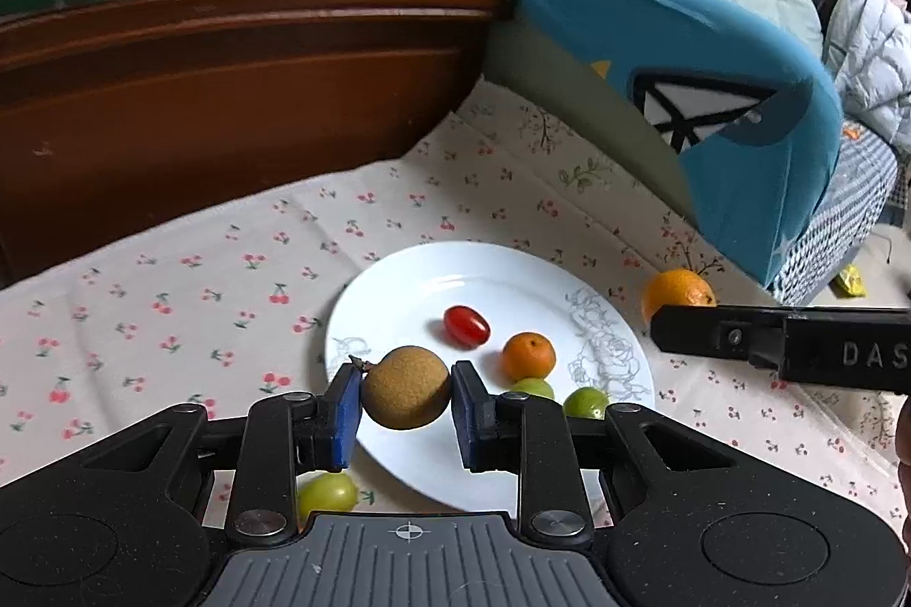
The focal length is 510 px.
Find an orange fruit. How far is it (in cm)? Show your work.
Pixel: (529, 354)
Endpoints: (501, 359), (555, 352)
Apparent size = sqrt((555 - 501)^2 + (359 - 352)^2) = 54 px
Actual size: about 3.2 cm
Depth = focal length * actual size / apparent size = 510 * 3.2 / 54 = 30.2 cm
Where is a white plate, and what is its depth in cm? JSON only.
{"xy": [396, 302], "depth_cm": 32.4}
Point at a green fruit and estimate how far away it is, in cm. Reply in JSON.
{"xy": [589, 400], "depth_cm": 25.7}
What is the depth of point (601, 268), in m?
0.382
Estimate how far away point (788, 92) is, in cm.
24.2
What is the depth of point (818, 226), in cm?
49.8
